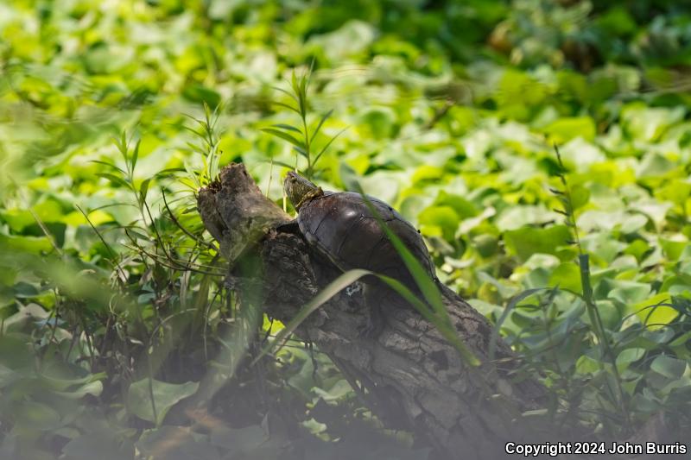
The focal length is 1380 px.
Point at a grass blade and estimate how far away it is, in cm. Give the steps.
Position in the image: (313, 306)
Edge pixels: (252, 362), (360, 269)
Apparent size = sqrt((360 - 252)**2 + (362 - 269)**2) = 143 px
Actual size ~ 13.6 cm
Distance = focal length * actual size / apparent size = 1380 * 13.6 / 143 = 131.2 cm
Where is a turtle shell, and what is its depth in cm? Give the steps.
Position in the image: (361, 235)
Edge pixels: (301, 209), (434, 266)
Apparent size = sqrt((434 - 301)**2 + (266 - 209)**2) = 145 px
Actual size ~ 14.9 cm
Distance = focal length * actual size / apparent size = 1380 * 14.9 / 145 = 141.8 cm
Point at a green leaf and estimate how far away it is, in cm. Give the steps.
Position in the image: (536, 241)
Edge pixels: (506, 244), (571, 236)
Apparent size = sqrt((571 - 506)**2 + (244 - 236)**2) = 65 px
Actual size ~ 10.0 cm
Distance = focal length * actual size / apparent size = 1380 * 10.0 / 65 = 212.3 cm
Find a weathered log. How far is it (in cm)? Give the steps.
Position in the image: (392, 356)
Edge pixels: (198, 198), (519, 441)
Apparent size = sqrt((519 - 198)**2 + (441 - 198)**2) = 403 px
Actual size ~ 42.2 cm
Distance = focal length * actual size / apparent size = 1380 * 42.2 / 403 = 144.5 cm
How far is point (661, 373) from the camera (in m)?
1.513
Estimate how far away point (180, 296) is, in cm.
157.4
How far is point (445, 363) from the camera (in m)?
1.432
